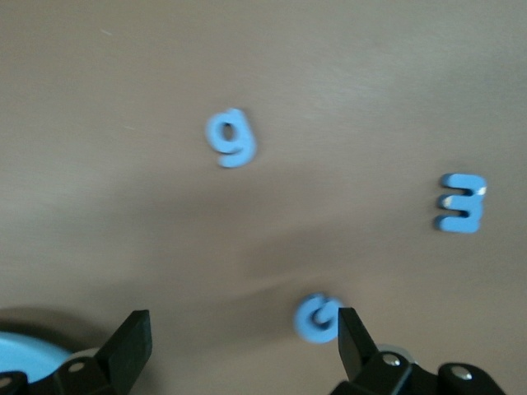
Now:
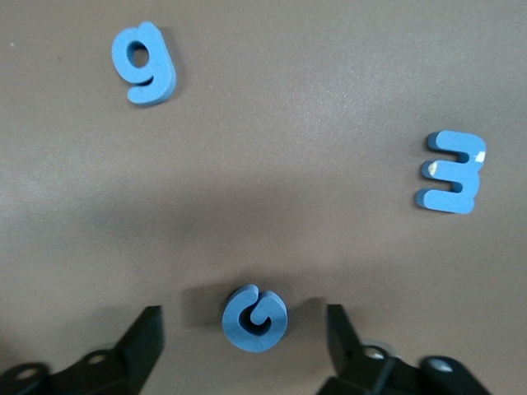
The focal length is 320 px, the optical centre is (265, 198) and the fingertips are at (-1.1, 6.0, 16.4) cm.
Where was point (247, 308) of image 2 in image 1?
[312, 311]
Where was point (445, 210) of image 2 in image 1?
[457, 231]
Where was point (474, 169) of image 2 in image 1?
[478, 200]
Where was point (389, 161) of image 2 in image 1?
[414, 196]
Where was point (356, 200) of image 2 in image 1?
[391, 227]
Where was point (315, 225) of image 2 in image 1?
[361, 248]
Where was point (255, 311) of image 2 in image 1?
[320, 313]
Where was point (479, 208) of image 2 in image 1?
[483, 227]
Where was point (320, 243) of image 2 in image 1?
[365, 260]
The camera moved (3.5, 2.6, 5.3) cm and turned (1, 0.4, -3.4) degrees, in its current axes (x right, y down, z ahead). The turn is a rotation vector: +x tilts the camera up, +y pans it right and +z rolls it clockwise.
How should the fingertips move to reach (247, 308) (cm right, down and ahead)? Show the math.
In image 1: (312, 311)
Lens distortion: small
Corrected for the turn = (312, 311) rotated by (-1, -0.4, 3.4) degrees = (303, 320)
Parallax in x = 303 - 247 = 56 px
Pixels from centre = 303 - 265 = 38 px
Depth = (focal length * move right - pixels from centre * move ahead) / parallax = (320 * 3.5 - 38 * 5.3) / 56 = (1120 - 201.4) / 56 = 918.6 / 56 = 16.4 cm
Right of the camera = (x - centre x) * depth / focal length = (247 - 265) * 16.4 / 320 = -0.9 cm
Down from the camera = (y - centre y) * depth / focal length = (308 - 198) * 16.4 / 320 = 5.6 cm
Offset = (right, down, depth) - fingertips = (-0.9, 5.6, 16.4) - (-1.1, 6.0, 16.4) = (0.2, -0.4, 0.0) cm
Between the fingers? yes
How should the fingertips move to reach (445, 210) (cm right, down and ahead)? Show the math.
In image 1: (457, 231)
Lens distortion: small
Corrected for the turn = (457, 231) rotated by (-1, -0.4, 3.4) degrees = (452, 248)
Parallax in y = 248 - 210 = 38 px
Pixels from centre = 248 - 198 = 50 px
Depth = (focal length * move down - pixels from centre * move ahead) / parallax = (320 * 2.6 - 50 * 5.3) / 38 = (832 - 265) / 38 = 567 / 38 = 14.9 cm
Right of the camera = (x - centre x) * depth / focal length = (445 - 265) * 14.9 / 320 = 8.4 cm
Down from the camera = (y - centre y) * depth / focal length = (210 - 198) * 14.9 / 320 = 0.6 cm
Offset = (right, down, depth) - fingertips = (8.4, 0.6, 14.9) - (-1.1, 6.0, 16.4) = (9.5, -5.4, -1.5) cm
Between the fingers? no
